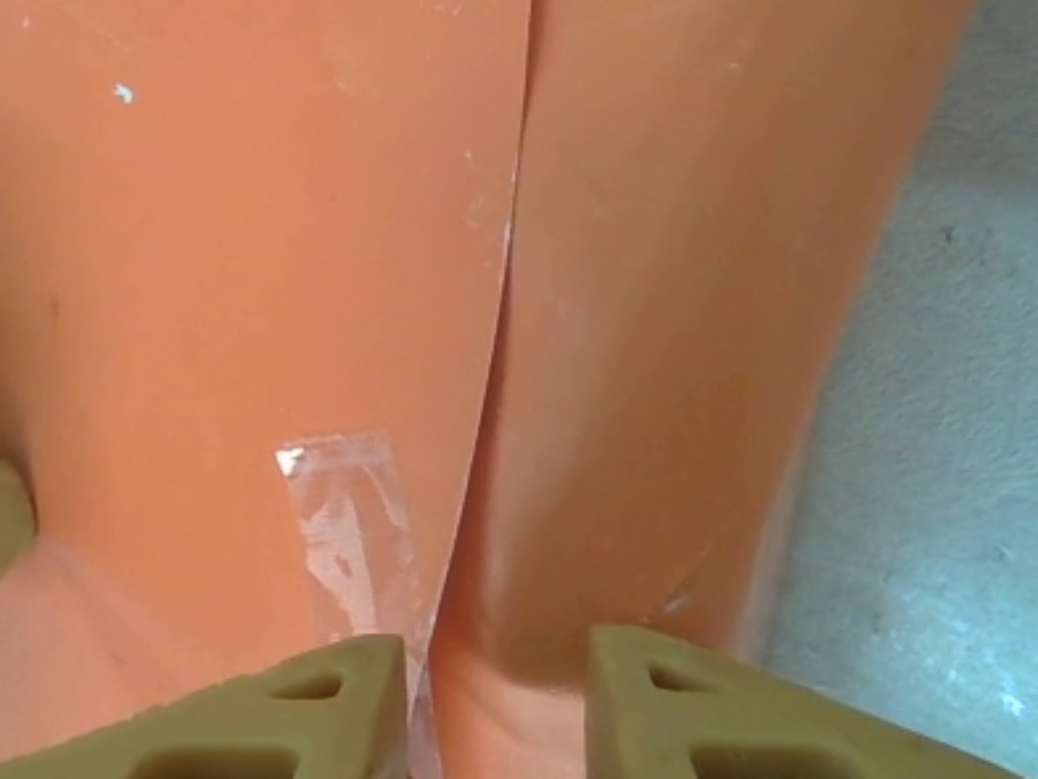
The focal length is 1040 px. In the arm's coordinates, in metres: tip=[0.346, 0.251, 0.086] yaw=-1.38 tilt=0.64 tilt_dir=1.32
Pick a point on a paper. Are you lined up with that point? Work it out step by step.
Paper: at (183, 72)
Spot straight below the gripper: (529, 653)
Offset right in the picture ≈ -0.043 m
Offset up in the picture ≈ 0.053 m
Picture right, in the arm's axes = (cos(yaw), sin(yaw)) = (cos(-1.38), sin(-1.38)) = (0.190, -0.982)
Picture up, in the arm's axes = (-sin(yaw), cos(yaw)) = (0.982, 0.190)
Move = offset right × picture right + offset up × picture up = -0.043 × (0.190, -0.982) + 0.053 × (0.982, 0.190) = (0.044, 0.052) m
New position = tip + move = (0.346, 0.251) + (0.044, 0.052) = (0.390, 0.303) m
Distance to move = √(0.044² + 0.052²) = 0.068 m
Lined up (within 0.02 m)? 0.068 ≥ 0.02, so no
